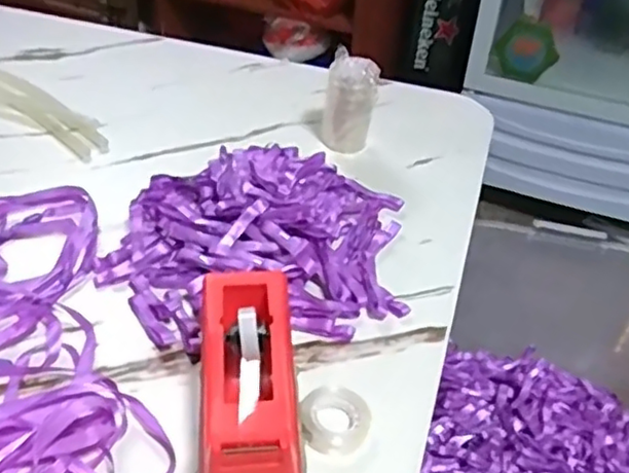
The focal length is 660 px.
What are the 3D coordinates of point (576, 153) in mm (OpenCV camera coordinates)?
(652, -206, 1651)

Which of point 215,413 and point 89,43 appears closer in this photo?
point 215,413

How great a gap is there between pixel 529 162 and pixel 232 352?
1.437 m

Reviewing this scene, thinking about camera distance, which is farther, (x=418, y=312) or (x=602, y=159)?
(x=602, y=159)

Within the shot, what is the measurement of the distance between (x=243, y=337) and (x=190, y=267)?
145 millimetres

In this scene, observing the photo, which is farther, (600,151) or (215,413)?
(600,151)

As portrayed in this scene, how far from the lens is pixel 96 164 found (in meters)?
0.687

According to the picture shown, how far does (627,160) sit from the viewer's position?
1620 millimetres

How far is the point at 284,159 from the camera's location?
674 mm

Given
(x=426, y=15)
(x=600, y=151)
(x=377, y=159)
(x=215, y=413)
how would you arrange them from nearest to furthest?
1. (x=215, y=413)
2. (x=377, y=159)
3. (x=600, y=151)
4. (x=426, y=15)

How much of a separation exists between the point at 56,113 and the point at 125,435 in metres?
0.418

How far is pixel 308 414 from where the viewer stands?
17.65 inches

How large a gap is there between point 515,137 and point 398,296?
126.0cm

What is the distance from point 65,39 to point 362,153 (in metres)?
0.467

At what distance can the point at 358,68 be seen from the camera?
0.669 metres

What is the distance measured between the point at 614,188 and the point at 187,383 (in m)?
1.470

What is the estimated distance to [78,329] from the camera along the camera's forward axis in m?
0.502

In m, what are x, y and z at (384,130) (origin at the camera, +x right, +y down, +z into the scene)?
(0.081, -0.123, 0.766)

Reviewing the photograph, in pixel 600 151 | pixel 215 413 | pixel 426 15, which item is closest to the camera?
pixel 215 413

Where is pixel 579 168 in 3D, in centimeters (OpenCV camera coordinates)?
(66.5, -17.2, 166.2)

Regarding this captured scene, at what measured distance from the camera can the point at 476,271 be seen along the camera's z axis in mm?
1402

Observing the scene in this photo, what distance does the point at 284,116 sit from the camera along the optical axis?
2.526 feet

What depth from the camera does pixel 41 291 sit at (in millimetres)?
525
